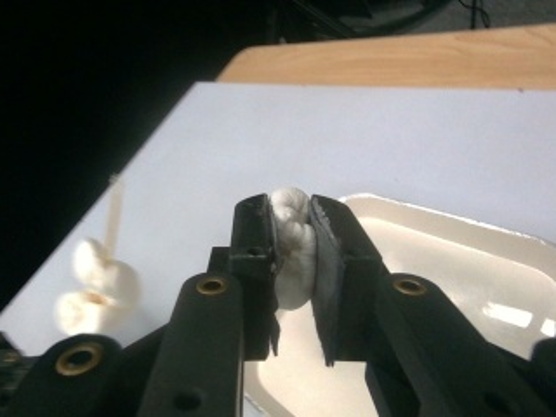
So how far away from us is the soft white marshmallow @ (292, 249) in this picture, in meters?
about 0.095 m
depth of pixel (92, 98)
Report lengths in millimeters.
about 819 mm
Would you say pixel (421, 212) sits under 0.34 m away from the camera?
yes
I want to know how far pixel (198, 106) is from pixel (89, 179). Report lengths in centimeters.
about 47.8 cm
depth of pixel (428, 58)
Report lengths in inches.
about 14.4 in
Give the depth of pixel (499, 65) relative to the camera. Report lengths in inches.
about 12.6 in
